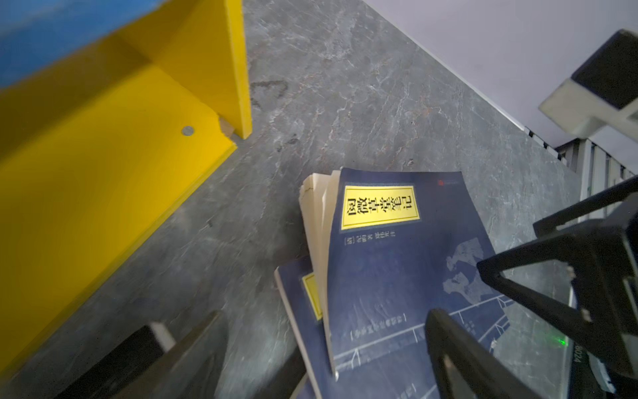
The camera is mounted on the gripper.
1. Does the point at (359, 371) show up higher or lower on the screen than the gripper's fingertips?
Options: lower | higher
lower
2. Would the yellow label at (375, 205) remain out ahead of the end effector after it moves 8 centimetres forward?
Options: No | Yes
Yes
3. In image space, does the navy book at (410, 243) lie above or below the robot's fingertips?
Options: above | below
above
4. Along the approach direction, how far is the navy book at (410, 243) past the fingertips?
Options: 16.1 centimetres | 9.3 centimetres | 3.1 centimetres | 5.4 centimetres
9.3 centimetres
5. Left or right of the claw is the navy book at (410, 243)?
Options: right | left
right
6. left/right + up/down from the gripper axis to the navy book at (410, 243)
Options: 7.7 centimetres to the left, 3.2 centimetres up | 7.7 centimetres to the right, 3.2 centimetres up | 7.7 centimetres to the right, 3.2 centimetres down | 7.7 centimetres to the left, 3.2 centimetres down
7.7 centimetres to the right, 3.2 centimetres down
